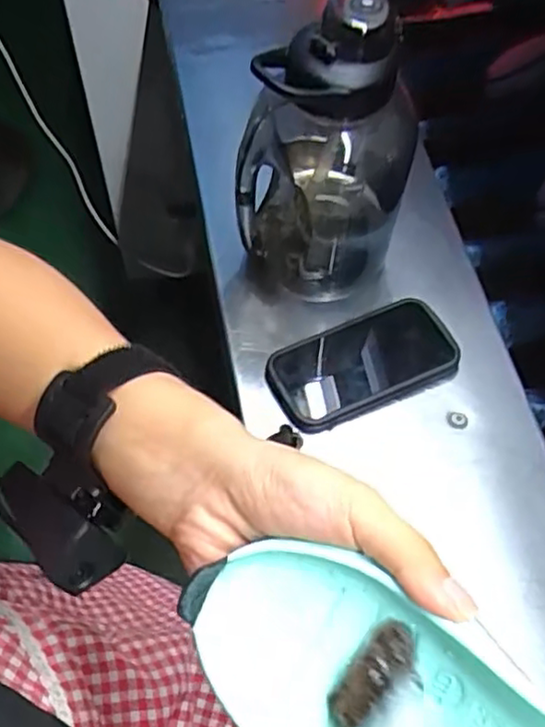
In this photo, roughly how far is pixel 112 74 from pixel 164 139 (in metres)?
0.116

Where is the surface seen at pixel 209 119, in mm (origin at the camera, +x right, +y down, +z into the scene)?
(-68, -248, 736)

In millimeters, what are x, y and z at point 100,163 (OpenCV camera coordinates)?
(-302, -340, 1209)

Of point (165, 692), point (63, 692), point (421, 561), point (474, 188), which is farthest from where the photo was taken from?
point (474, 188)

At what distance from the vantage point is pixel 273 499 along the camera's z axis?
22.9 cm

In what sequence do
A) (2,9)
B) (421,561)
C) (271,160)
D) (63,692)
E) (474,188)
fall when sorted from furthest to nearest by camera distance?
(2,9) > (474,188) > (271,160) > (63,692) > (421,561)

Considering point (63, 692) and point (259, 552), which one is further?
point (63, 692)

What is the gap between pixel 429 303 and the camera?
2.005ft

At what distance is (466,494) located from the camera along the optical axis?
1.712 feet

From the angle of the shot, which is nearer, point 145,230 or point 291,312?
point 291,312

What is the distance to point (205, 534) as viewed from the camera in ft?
0.783

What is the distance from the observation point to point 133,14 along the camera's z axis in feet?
3.247

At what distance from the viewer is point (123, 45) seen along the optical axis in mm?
1028

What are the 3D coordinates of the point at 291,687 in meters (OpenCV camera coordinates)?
(0.007, 0.118, 0.229)

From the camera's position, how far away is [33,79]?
123.5cm

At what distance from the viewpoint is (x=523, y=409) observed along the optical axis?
557 millimetres

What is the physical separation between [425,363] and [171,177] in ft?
2.400

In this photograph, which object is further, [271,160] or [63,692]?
[271,160]

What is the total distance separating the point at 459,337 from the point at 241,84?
0.355 metres

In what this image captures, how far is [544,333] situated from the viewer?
678mm

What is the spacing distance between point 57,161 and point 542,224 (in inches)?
37.06

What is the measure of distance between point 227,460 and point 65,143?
3.851 ft

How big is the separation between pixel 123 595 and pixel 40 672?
16.8 cm
